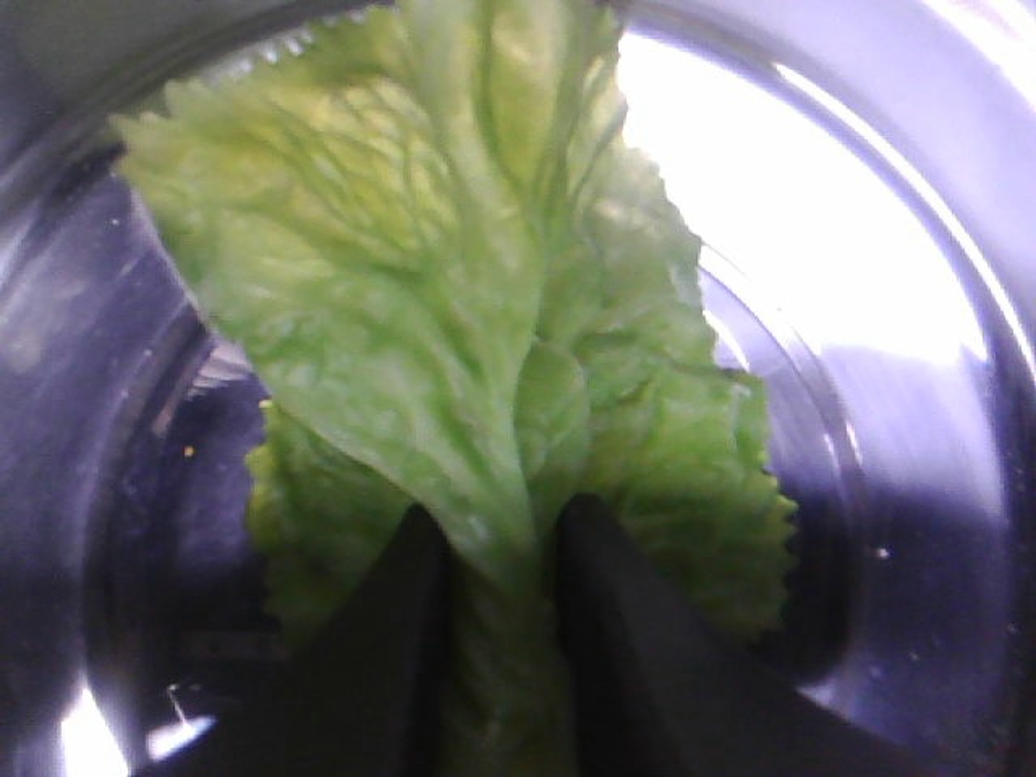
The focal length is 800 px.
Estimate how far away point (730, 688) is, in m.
0.07
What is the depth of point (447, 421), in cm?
10.0
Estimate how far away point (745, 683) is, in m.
0.07
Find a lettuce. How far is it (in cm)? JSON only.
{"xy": [436, 306], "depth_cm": 10.1}
